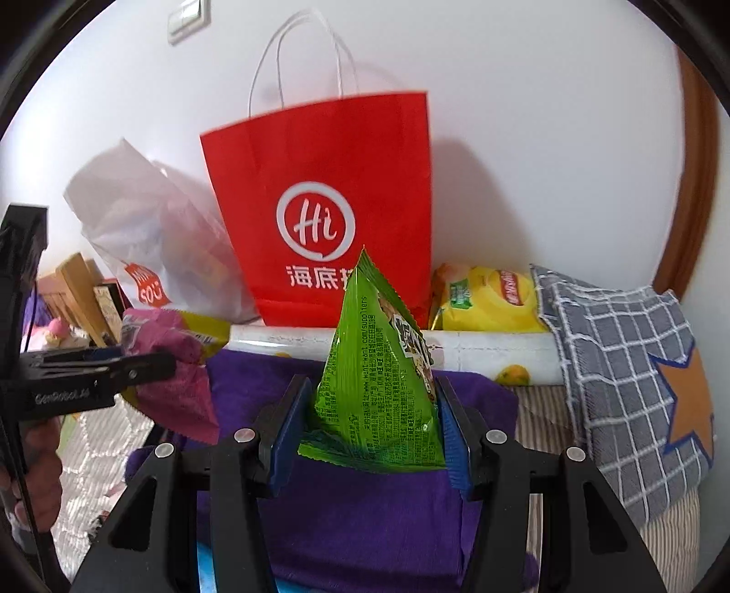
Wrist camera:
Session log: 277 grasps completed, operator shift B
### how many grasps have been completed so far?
277 grasps have been completed.

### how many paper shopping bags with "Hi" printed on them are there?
There is one.

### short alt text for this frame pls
Gripper holding a snack packet near shopping bags

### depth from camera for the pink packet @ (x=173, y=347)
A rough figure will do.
166 millimetres

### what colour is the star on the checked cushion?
Orange-brown with a blue outline

